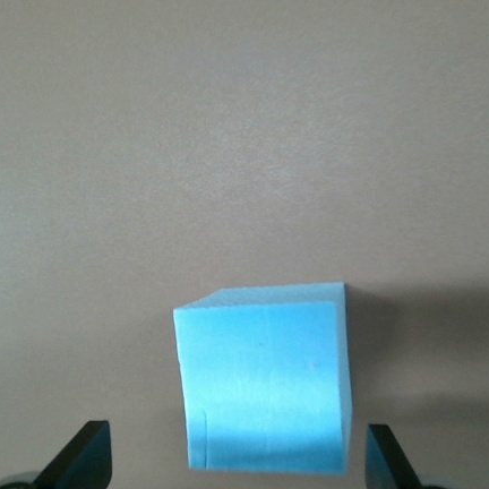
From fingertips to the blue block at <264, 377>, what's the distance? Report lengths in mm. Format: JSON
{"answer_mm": 31}
